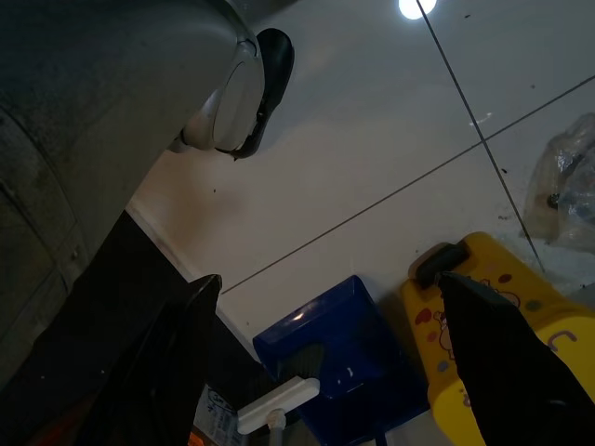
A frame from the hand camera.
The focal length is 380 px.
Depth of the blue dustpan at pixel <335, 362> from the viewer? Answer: About 77.9 centimetres
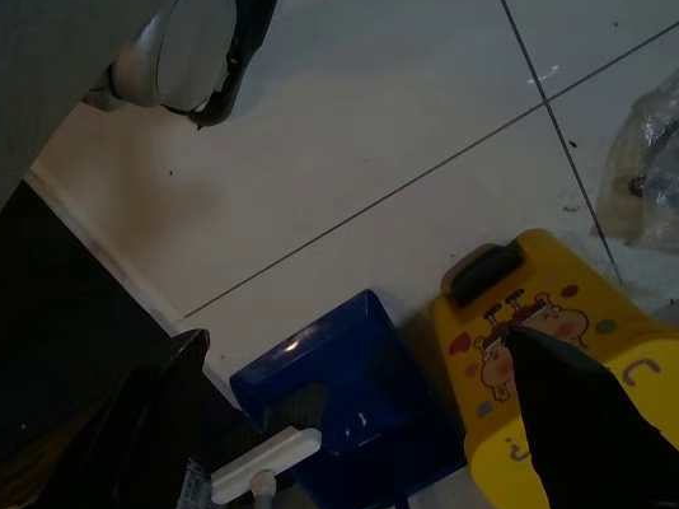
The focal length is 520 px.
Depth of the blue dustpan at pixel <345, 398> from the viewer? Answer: About 79.4 centimetres
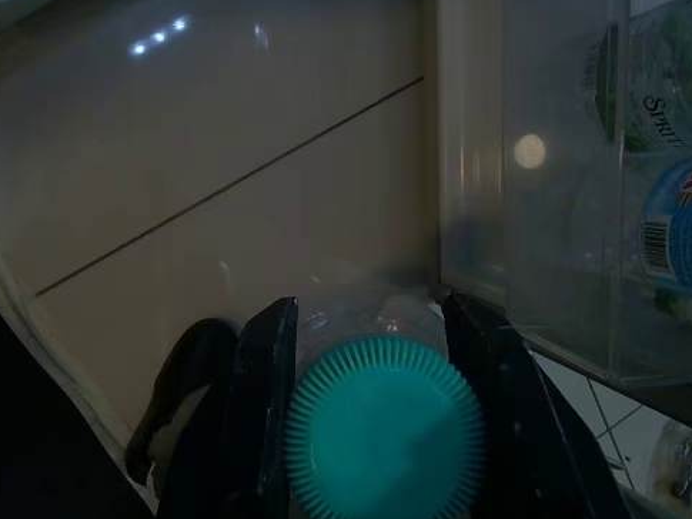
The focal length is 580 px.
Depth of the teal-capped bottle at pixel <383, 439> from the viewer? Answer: About 7.8 centimetres
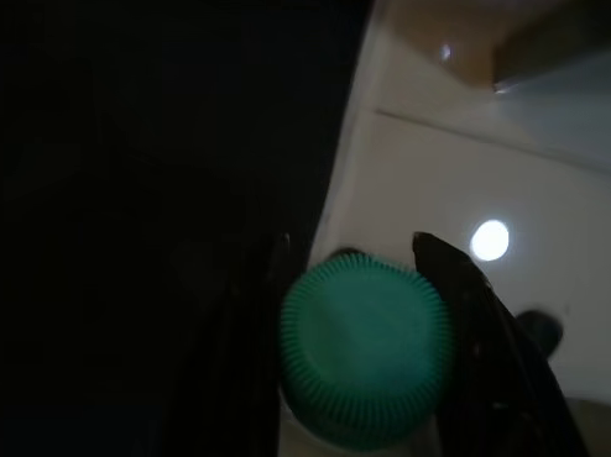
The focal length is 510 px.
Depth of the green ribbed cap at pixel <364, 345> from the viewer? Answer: About 8.0 centimetres
